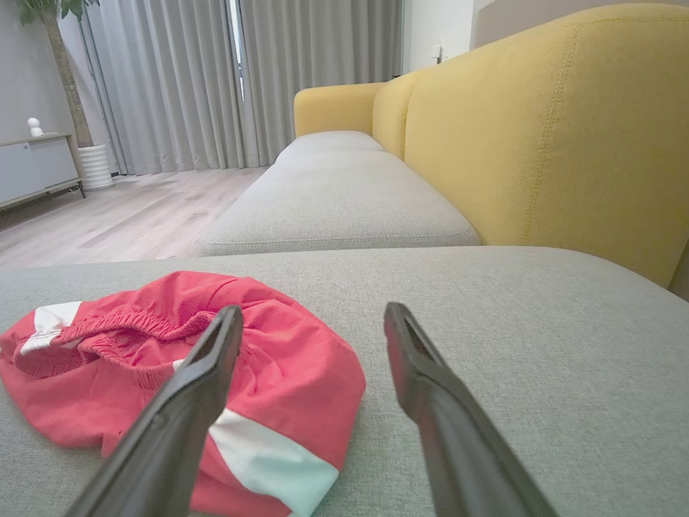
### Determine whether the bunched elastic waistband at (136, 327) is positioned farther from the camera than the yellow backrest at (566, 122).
no

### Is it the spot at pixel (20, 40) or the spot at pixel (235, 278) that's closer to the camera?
the spot at pixel (235, 278)

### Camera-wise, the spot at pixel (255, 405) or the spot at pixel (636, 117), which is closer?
the spot at pixel (255, 405)

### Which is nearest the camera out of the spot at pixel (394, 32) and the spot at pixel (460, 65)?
the spot at pixel (460, 65)

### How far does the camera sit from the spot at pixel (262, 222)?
70.7 cm

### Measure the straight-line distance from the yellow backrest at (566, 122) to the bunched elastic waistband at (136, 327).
62.7 cm

